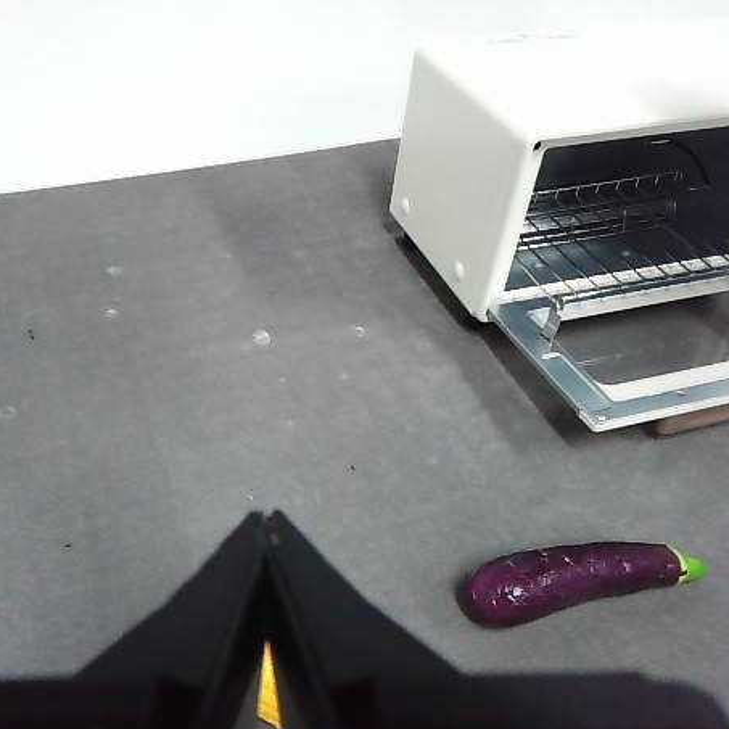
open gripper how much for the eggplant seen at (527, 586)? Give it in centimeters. Approx. 3.3 centimeters.
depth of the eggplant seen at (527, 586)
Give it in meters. Approx. 0.452 meters.
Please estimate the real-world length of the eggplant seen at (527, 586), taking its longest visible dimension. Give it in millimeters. Approx. 149 millimeters.
